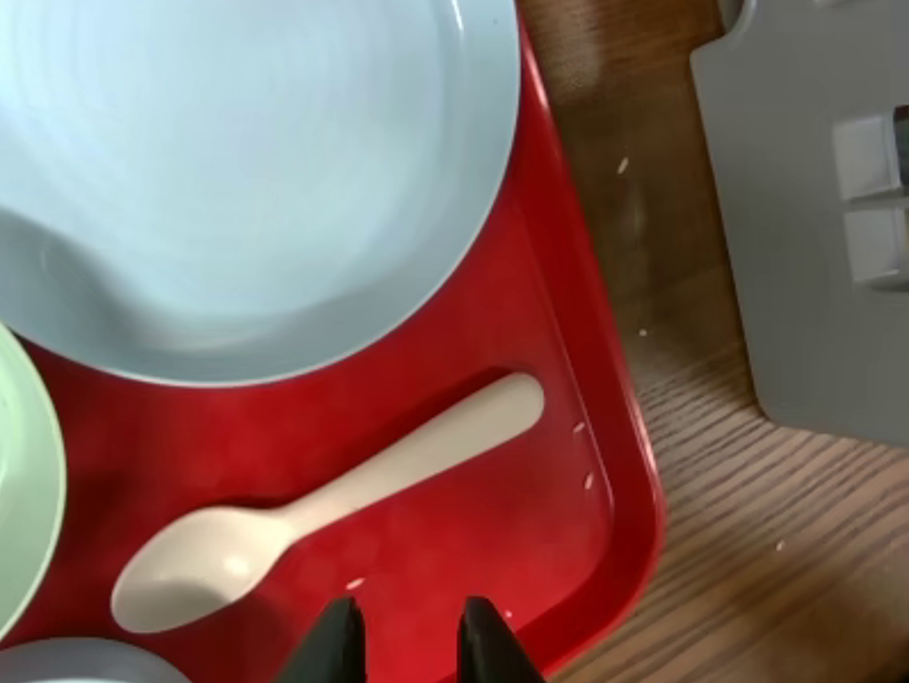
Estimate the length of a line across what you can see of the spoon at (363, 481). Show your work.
Physical span: about 15.8 cm
Endpoints: (109, 609), (542, 392)
Apparent span = sqrt((542 - 109)^2 + (609 - 392)^2) = 484 px
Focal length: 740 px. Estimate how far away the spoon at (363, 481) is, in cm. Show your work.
Depth = focal length * physical span / apparent span = 740 * 15.8 / 484 = 24.2 cm
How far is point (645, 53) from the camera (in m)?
0.27
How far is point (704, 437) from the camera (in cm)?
31.3
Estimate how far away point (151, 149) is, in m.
0.21
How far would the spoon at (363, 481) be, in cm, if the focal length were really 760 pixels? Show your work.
Depth = focal length * physical span / apparent span = 760 * 15.8 / 484 = 24.8 cm
